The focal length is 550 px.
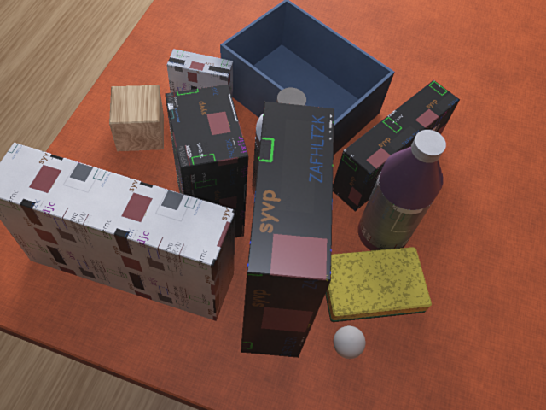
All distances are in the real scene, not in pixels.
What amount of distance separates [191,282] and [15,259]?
0.24m

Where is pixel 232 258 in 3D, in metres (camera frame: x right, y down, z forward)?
(-0.044, 0.058, 0.597)

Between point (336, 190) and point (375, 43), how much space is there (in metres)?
0.29

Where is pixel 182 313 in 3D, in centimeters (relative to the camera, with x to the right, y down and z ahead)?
(-10.1, 12.1, 62.3)

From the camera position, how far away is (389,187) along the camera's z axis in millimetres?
570

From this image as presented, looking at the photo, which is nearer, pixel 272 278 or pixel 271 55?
pixel 272 278

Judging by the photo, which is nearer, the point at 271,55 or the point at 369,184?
the point at 369,184

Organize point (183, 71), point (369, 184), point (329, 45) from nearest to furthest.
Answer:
point (369, 184) → point (183, 71) → point (329, 45)

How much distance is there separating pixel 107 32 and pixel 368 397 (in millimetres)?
1424

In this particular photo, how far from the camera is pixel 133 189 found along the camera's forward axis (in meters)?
0.52

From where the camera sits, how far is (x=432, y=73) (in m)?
0.84

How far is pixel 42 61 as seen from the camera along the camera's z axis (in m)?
1.59

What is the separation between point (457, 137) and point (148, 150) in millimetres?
427

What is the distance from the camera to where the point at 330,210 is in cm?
44.6

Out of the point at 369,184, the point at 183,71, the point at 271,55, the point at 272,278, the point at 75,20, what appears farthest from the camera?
the point at 75,20

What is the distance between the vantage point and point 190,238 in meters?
0.50

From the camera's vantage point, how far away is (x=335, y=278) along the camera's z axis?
2.069ft

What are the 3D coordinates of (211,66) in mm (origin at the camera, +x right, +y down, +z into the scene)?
(-80, -179, 715)

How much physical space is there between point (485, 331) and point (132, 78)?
573 mm

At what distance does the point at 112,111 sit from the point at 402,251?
391 millimetres

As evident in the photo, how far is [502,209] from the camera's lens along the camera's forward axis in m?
0.72

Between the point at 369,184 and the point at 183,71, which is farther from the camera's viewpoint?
the point at 183,71

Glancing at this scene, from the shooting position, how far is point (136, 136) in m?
0.70
